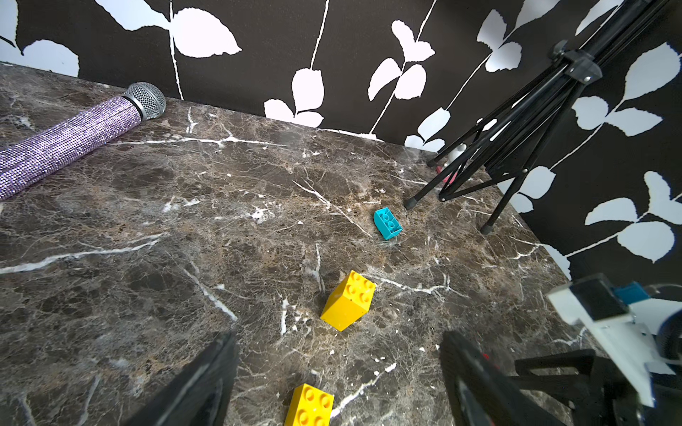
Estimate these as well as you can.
- Moving the glittery purple microphone toward the blue brick seen at (387,224): is that a move to the left or to the right in this view? Answer in JSON.
- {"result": "right"}
- Horizontal direction for moving the tall yellow lego brick seen at (349,300) to the glittery purple microphone? (left/right)
Answer in JSON.
- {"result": "left"}
- Imagine the robot picked up the tall yellow lego brick seen at (349,300) and placed it at the blue brick seen at (387,224). Would it have moved the object closer to the camera or farther from the camera? Answer in JSON.
- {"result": "farther"}
- If the robot picked up the tall yellow lego brick seen at (349,300) and carried it over to the blue brick seen at (387,224), would it move up or down in the image? Answer in JSON.
- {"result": "up"}
- To get to the glittery purple microphone, does the blue brick seen at (387,224) need to travel up or down in the frame? Answer in JSON.
- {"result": "up"}
